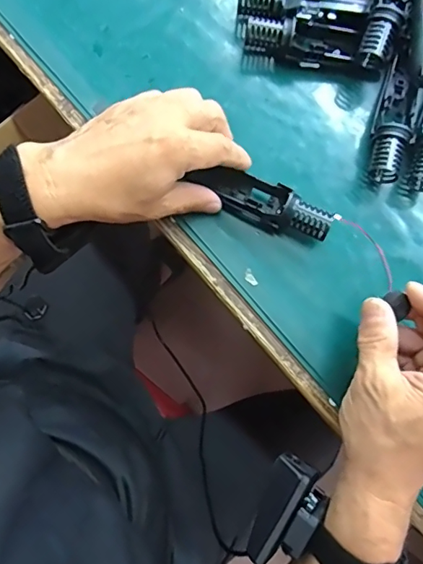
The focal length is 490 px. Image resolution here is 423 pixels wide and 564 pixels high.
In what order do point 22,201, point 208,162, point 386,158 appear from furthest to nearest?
point 386,158
point 208,162
point 22,201

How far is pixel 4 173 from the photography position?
0.309 metres

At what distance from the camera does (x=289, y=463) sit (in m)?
0.334

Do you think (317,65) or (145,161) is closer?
(145,161)

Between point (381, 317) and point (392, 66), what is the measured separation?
0.225 m

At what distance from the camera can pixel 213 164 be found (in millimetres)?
342

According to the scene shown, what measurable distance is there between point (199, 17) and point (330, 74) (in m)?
0.126

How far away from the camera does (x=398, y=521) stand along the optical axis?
297mm

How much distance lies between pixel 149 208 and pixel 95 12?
0.689ft

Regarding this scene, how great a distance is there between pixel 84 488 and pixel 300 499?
0.158 metres

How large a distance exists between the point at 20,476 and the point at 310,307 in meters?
0.236

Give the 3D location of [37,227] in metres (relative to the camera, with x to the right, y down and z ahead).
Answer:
(-0.112, -0.035, 0.309)

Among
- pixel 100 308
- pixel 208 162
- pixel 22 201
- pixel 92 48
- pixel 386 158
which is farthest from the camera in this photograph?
pixel 100 308

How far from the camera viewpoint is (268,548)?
324 millimetres

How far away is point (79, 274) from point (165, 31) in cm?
29.8

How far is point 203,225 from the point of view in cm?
39.3

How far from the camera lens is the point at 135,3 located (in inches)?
16.61

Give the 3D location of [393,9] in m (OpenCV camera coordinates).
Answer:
(0.141, -0.213, 0.379)

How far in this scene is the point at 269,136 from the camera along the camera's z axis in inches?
16.06

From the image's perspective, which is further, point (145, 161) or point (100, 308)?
point (100, 308)

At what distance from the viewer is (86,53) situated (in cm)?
41.6

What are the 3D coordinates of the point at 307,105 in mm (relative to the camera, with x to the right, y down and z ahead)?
(82, -150, 413)

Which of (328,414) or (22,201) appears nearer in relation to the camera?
(22,201)
